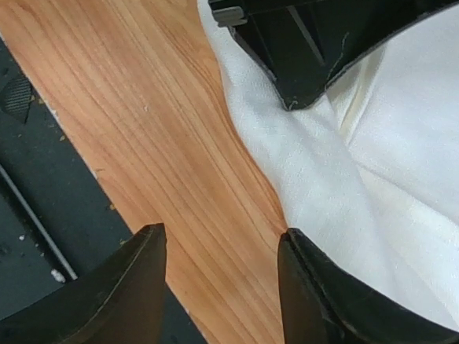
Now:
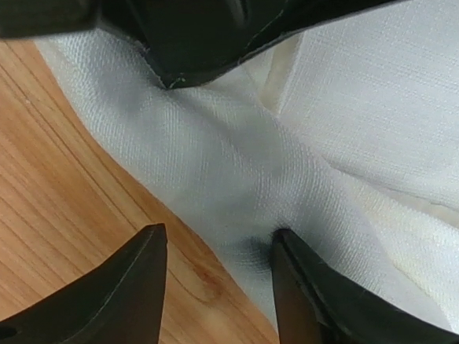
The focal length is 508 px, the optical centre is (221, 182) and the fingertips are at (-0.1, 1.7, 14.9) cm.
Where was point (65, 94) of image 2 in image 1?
[226, 101]
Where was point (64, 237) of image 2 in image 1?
[192, 196]
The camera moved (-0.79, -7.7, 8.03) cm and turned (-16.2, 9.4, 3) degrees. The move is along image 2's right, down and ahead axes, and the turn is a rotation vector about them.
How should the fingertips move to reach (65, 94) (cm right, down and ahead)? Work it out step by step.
Match in image 1: (226, 101)
Lens distortion: small
Corrected for the turn = (226, 101) rotated by (16.2, -9.4, -3) degrees = (129, -58)
Parallax in y = -58 - 94 = -152 px
Pixels from centre = -58 - 182 = -240 px
Depth = (focal length * move down - pixels from centre * move ahead) / parallax = (508 * (-7.7) - (-240) * 8.03) / (-152) = (-3911.6 - (-1927.2)) / (-152) = -1984.4 / (-152) = 13.1 cm
Right of the camera = (x - centre x) * depth / focal length = (65 - 221) * 13.1 / 508 = -4.0 cm
Down from the camera = (y - centre y) * depth / focal length = (94 - 182) * 13.1 / 508 = -2.3 cm
Offset = (right, down, depth) - fingertips = (-4.0, -2.3, 13.1) - (-0.1, 1.7, 14.9) = (-3.9, -4.0, -1.8) cm
Between the fingers? no
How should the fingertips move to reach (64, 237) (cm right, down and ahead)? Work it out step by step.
Match in image 1: (192, 196)
Lens distortion: small
Corrected for the turn = (192, 196) rotated by (16.2, -9.4, -3) degrees = (101, 52)
Parallax in y = 52 - 237 = -185 px
Pixels from centre = 52 - 182 = -130 px
Depth = (focal length * move down - pixels from centre * move ahead) / parallax = (508 * (-7.7) - (-130) * 8.03) / (-185) = (-3911.6 - (-1043.9)) / (-185) = -2867.7 / (-185) = 15.5 cm
Right of the camera = (x - centre x) * depth / focal length = (64 - 221) * 15.5 / 508 = -4.8 cm
Down from the camera = (y - centre y) * depth / focal length = (237 - 182) * 15.5 / 508 = 1.7 cm
Offset = (right, down, depth) - fingertips = (-4.8, 1.7, 15.5) - (-0.1, 1.7, 14.9) = (-4.7, 0.0, 0.6) cm
Between the fingers? maybe
